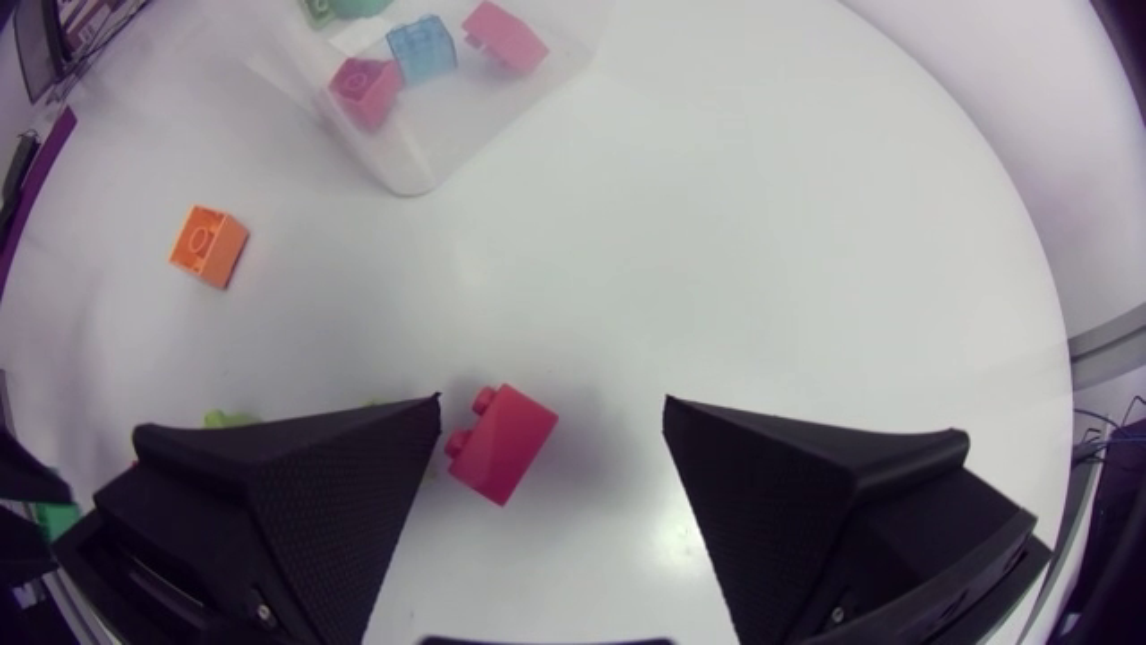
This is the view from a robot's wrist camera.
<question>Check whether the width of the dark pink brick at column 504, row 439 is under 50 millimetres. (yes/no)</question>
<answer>Yes.</answer>
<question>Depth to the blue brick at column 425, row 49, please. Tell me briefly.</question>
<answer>About 176 millimetres from the camera.</answer>
